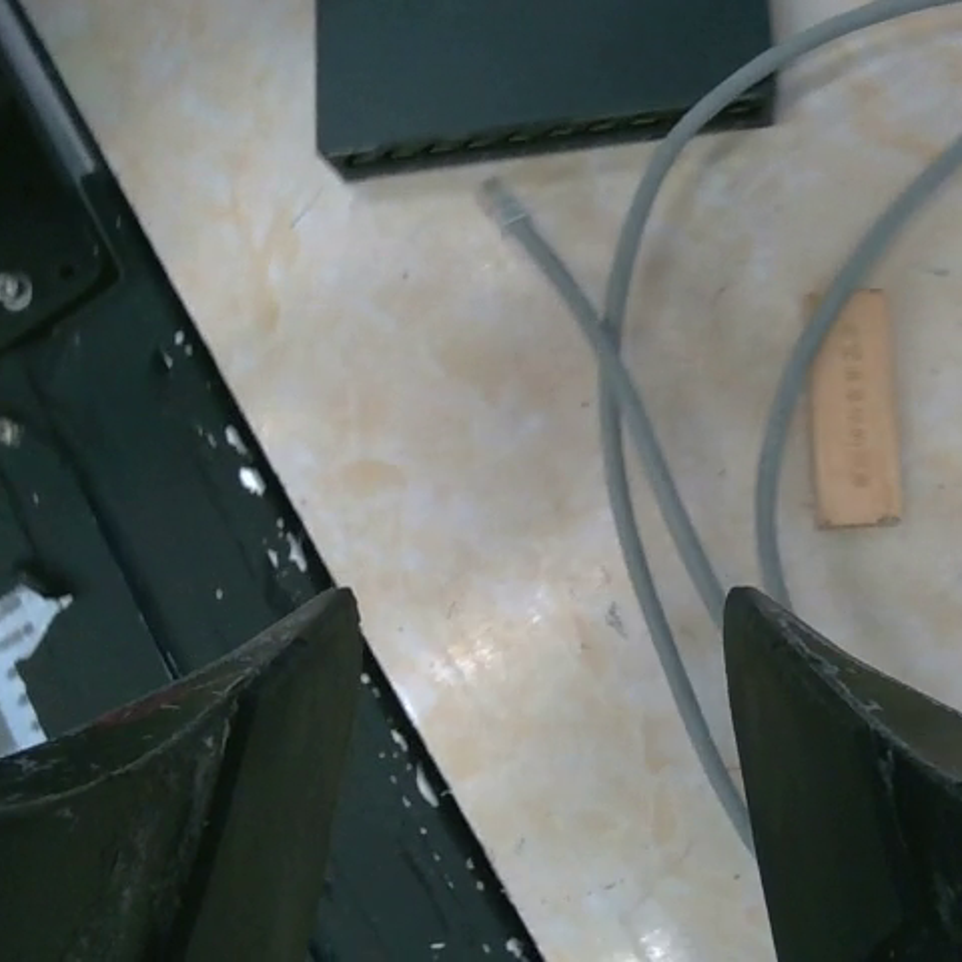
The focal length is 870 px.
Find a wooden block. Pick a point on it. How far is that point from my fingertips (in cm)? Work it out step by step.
Where the fingertips would meet: at (542, 607), depth ~ 14.9 cm
Wooden block: at (856, 445), depth ~ 27.0 cm
Ahead = object depth - fingertip depth = 27.0 - 14.9 = 12.1 cm
Right of the fingertips ~ 9.5 cm
Down from the fingertips ~ -3.3 cm
Straight-line distance = sqrt(ahead**2 + right**2 + down**2) = sqrt(12.1**2 + 9.5**2 + (-3.3)**2) = 15.7 cm
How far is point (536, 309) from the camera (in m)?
0.307
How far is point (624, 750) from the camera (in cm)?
28.4
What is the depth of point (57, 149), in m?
0.346
